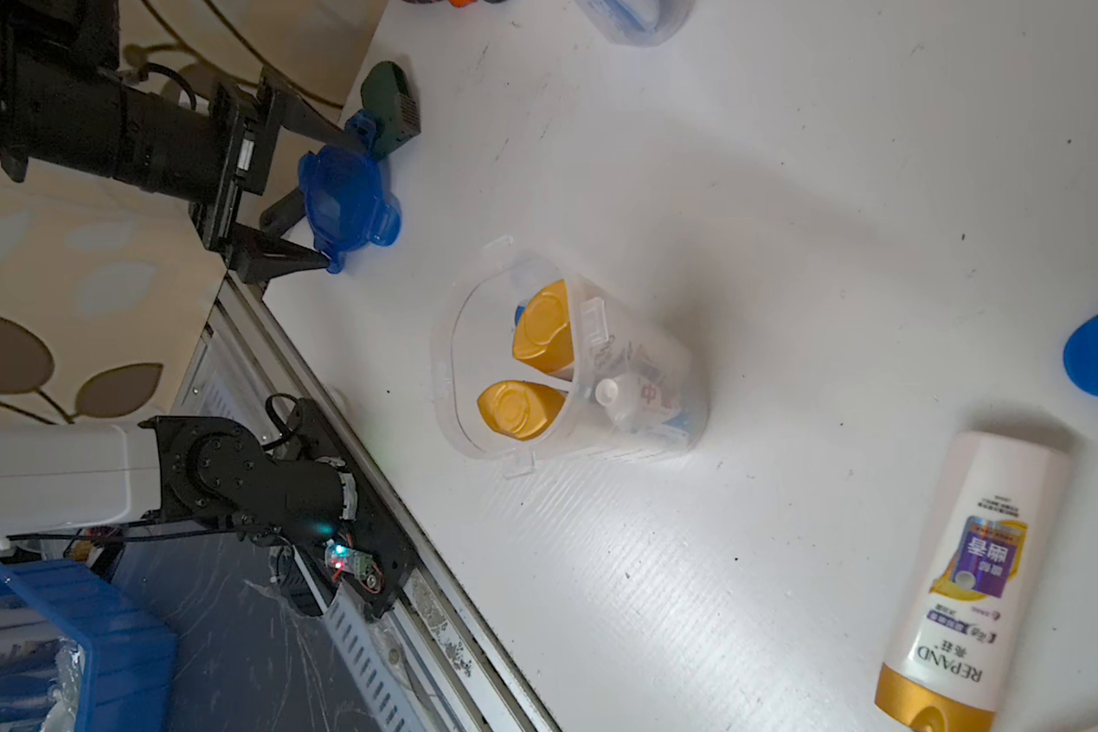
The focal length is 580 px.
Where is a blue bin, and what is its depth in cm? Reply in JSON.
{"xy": [125, 641], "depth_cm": 58.0}
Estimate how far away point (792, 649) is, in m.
0.29
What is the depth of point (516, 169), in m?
0.40
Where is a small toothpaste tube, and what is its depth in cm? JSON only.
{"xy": [1003, 483], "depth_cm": 22.8}
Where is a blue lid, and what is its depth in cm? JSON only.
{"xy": [339, 180], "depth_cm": 46.4}
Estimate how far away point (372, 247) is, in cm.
48.1
